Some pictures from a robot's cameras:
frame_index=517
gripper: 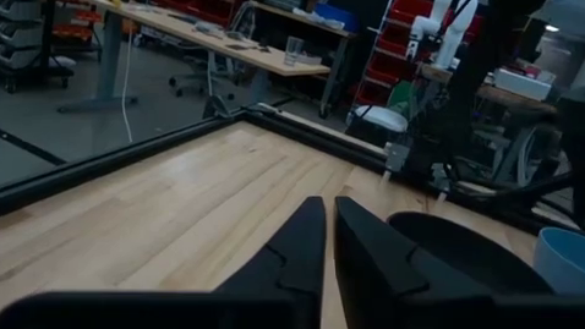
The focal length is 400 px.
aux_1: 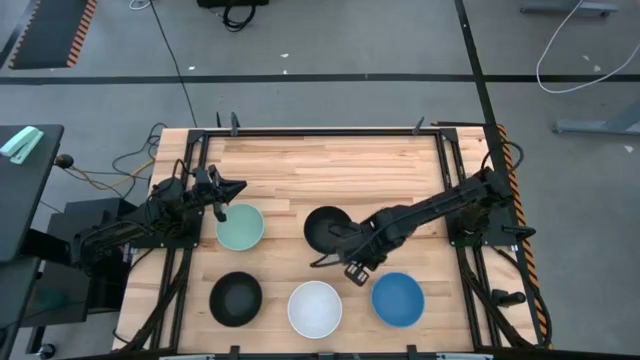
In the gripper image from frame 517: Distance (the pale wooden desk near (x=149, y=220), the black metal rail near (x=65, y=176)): 0.10 m.
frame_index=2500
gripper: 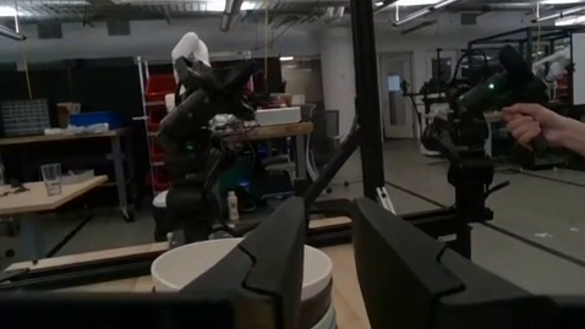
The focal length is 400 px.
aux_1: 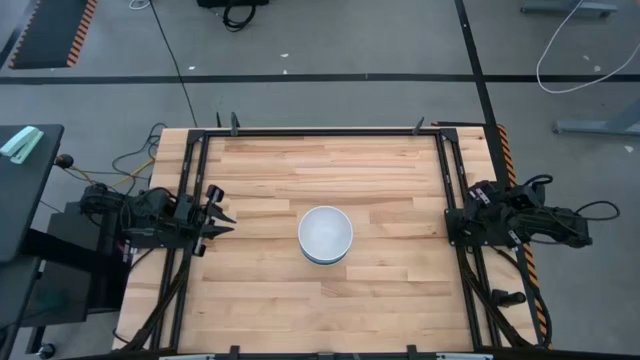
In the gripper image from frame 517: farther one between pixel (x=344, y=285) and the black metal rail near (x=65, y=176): The black metal rail near (x=65, y=176).
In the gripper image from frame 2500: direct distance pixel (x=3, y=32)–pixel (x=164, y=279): 5.60 m.
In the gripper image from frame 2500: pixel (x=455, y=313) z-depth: 0.05 m.
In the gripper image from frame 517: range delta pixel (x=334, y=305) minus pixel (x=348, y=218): 0.29 m.
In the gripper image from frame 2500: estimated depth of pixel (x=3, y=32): 4.57 m.
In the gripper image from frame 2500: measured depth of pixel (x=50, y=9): 4.68 m.
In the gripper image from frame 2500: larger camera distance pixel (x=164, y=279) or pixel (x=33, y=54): Pixel (x=33, y=54).
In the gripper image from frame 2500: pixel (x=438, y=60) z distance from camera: 5.18 m.
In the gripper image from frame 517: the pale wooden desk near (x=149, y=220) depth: 0.42 m.
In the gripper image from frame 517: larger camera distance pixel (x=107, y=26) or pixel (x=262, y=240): Pixel (x=107, y=26).
